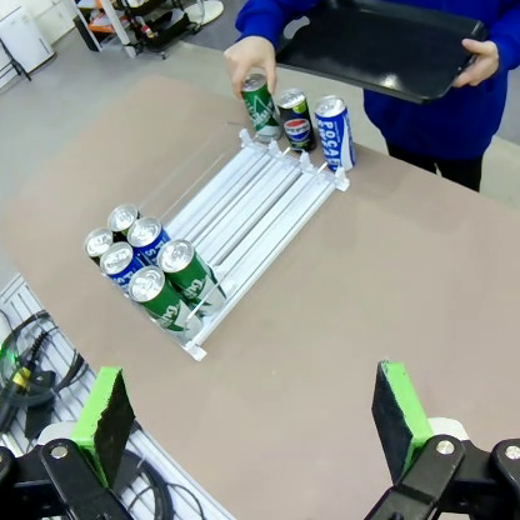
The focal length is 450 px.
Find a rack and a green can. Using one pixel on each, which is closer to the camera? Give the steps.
Rack: at (249, 204), depth ~ 78.3 cm
Green can: at (181, 264), depth ~ 56.8 cm
Comparison: 56.8 < 78.3
Answer: green can
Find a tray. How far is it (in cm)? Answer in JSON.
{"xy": [395, 50], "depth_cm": 75.4}
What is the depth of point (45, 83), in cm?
337.3
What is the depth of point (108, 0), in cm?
271.5
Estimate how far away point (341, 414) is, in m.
0.54
